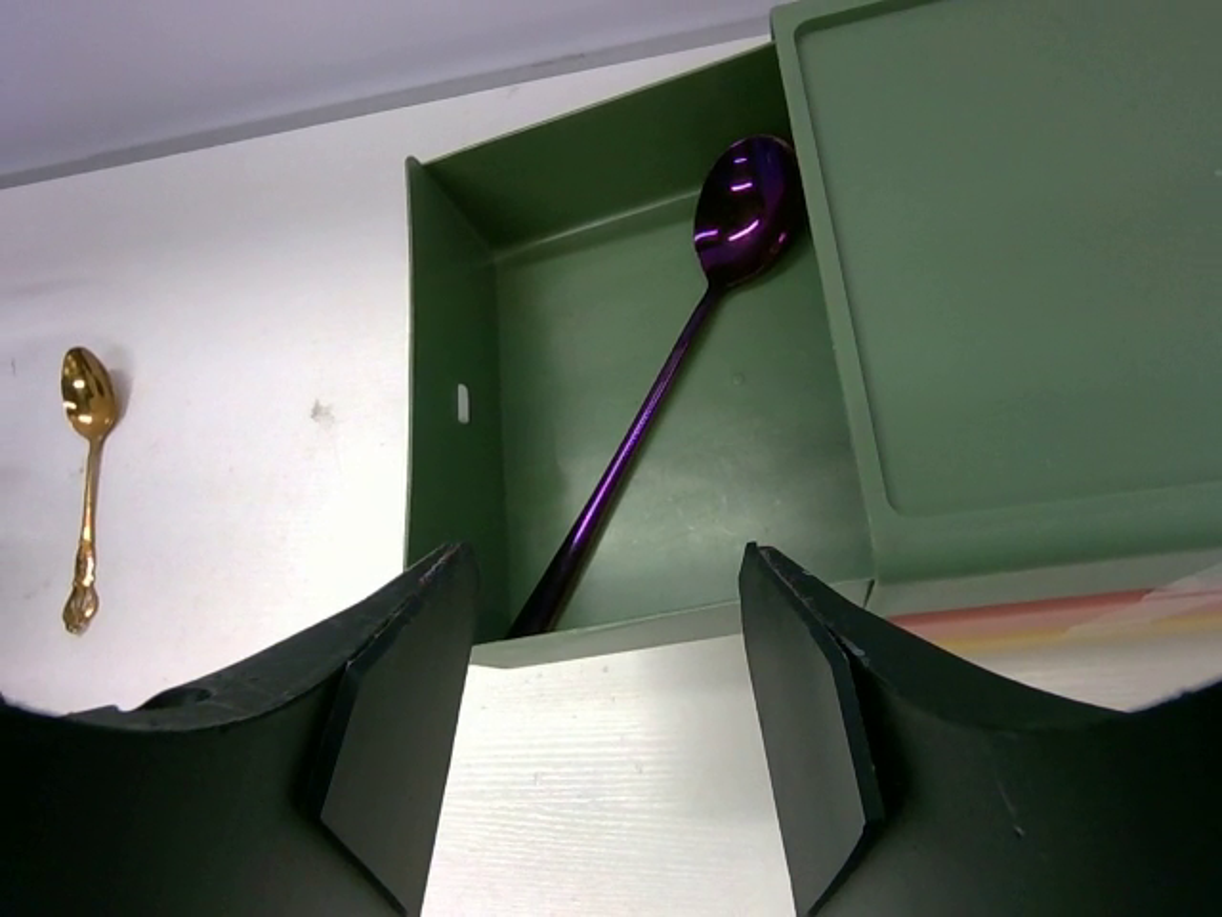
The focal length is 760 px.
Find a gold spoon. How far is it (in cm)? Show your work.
Position in the image: (88, 394)
Endpoints: (90, 352), (90, 621)
Span in the image = 621 - 352 = 269 px
Physical span: about 19.2 cm
Depth = focal length * physical span / span in the image = 760 * 19.2 / 269 = 54.2 cm
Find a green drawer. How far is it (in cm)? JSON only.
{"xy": [443, 383], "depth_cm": 26.1}
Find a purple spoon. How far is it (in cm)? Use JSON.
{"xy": [743, 211], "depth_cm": 26.9}
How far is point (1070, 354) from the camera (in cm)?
18.0
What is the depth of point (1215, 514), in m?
0.16
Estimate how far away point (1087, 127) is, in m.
0.20
